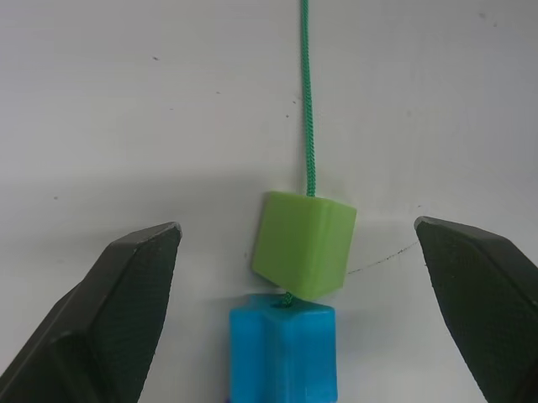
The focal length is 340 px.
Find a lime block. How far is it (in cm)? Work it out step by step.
Location: (305, 255)
Edge pixels: (292, 295), (312, 197)
Span in pixels = sqrt((312 - 292)**2 + (295 - 197)**2) = 100 px
Real span ~ 3.0 cm
Distance = focal length * real span / span in pixels = 340 * 3.0 / 100 = 10.2 cm
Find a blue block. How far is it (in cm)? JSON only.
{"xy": [283, 353], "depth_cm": 9.4}
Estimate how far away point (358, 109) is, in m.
0.130
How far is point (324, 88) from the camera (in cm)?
12.8
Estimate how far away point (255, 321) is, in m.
0.102
